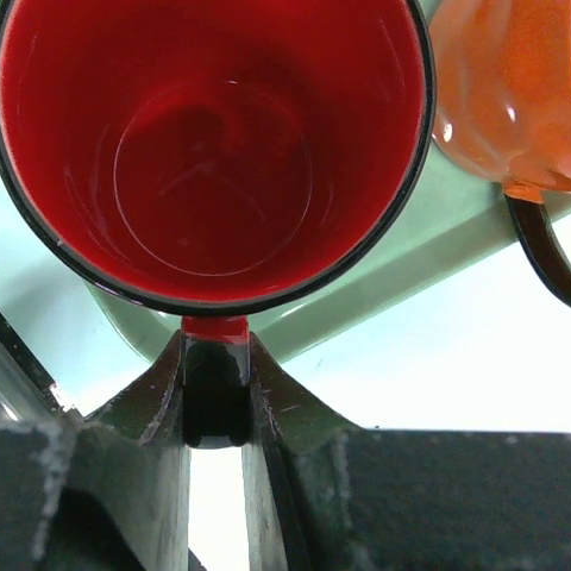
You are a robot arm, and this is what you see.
Query: From the red mug at (208, 155) to the tray at (455, 223): what is the 3D move in camera-relative left/right, up/down and forward/back? I need it in centimetres.
Result: 9.9 centimetres to the right, then 1.9 centimetres down, then 3.0 centimetres forward.
Query: Okay, so there's the tray at (455, 223). Is the orange mug at (515, 119) farther from the camera than that, or closer?
Result: Closer.
Query: Which way across the photo must the red mug at (208, 155) be dragged so that it reaches the orange mug at (515, 119)? Answer right or left.
Result: Right.
Query: The orange mug at (515, 119) stays where it is. Does the tray at (455, 223) need to move up or down in the image to get there?
Result: Up.
